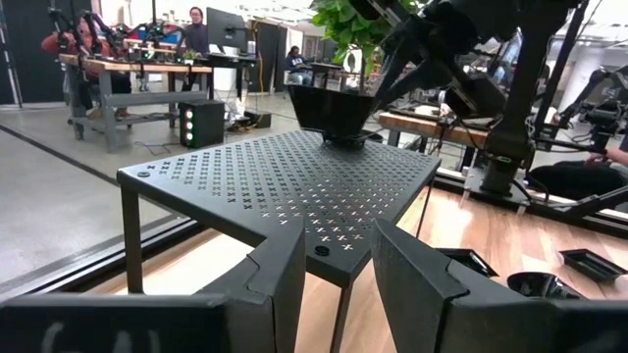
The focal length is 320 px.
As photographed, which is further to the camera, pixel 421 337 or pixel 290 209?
pixel 290 209

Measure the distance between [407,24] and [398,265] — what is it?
0.913 feet

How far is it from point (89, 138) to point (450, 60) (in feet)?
13.144

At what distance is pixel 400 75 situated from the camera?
31.7 centimetres

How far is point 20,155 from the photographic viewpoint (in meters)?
2.761

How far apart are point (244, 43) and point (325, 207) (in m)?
3.758

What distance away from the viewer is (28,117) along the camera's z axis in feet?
12.632

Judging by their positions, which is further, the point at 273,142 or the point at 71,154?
the point at 71,154

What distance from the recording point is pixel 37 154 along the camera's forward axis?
2833 mm

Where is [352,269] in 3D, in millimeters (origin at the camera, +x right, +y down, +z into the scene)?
(21, 52, 183)

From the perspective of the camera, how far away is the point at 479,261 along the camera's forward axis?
0.434m

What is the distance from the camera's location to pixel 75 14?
9.728ft

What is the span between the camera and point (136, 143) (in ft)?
10.952

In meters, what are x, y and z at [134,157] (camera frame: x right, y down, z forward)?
(-1.713, -0.211, 2.984)

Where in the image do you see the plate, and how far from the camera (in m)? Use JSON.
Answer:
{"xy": [334, 110], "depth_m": 0.387}

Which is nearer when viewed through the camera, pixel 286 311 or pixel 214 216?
pixel 286 311

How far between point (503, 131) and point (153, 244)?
0.646 metres

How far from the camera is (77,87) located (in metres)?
3.272
